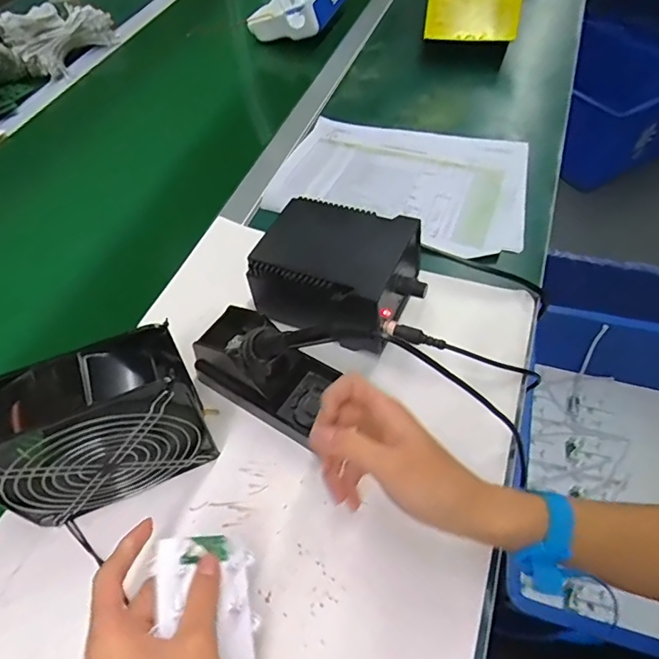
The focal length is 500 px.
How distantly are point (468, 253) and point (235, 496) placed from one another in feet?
1.170

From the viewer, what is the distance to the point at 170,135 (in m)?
0.983

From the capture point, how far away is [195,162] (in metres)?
1.008

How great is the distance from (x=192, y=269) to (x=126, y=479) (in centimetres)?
26.0

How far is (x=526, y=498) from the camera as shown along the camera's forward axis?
0.349 m

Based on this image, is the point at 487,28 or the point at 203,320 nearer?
the point at 203,320

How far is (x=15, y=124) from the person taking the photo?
2.491 ft

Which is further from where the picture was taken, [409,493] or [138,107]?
[138,107]

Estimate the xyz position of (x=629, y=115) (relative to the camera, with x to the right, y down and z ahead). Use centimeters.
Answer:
(77.7, -55.8, 132.3)

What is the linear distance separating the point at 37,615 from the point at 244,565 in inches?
6.97

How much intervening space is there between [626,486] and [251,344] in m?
0.605

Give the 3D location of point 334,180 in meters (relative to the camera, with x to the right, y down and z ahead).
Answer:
(0.005, -0.194, 0.650)

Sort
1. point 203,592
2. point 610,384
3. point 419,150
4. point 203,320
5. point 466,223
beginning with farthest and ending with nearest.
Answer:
point 610,384 → point 419,150 → point 466,223 → point 203,320 → point 203,592

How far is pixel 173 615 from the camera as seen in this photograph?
30.6 cm

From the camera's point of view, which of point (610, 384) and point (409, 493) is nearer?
point (409, 493)

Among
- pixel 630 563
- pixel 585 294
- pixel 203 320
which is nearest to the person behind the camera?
pixel 630 563

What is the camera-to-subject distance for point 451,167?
0.648 m

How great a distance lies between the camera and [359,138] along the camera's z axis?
2.277 feet

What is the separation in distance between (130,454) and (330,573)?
17.7cm

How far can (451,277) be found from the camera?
0.552 m

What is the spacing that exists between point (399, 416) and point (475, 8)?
73.5 cm

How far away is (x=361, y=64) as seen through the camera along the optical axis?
81.7 cm

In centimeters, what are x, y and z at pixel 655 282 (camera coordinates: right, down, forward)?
(67.2, -9.9, 106.5)
